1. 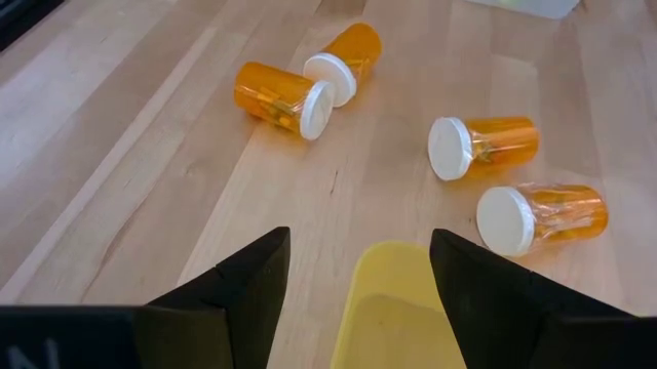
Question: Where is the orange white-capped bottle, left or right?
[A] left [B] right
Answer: B

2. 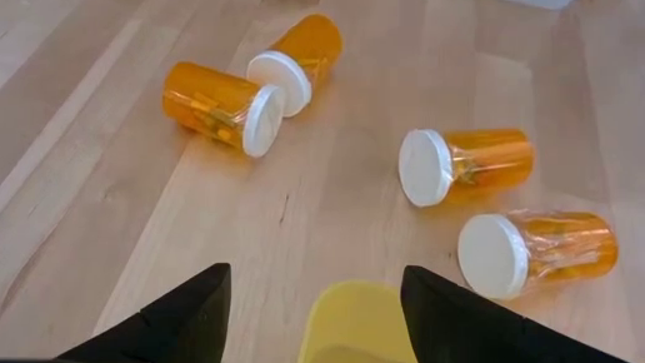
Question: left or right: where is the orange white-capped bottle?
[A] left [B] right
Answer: B

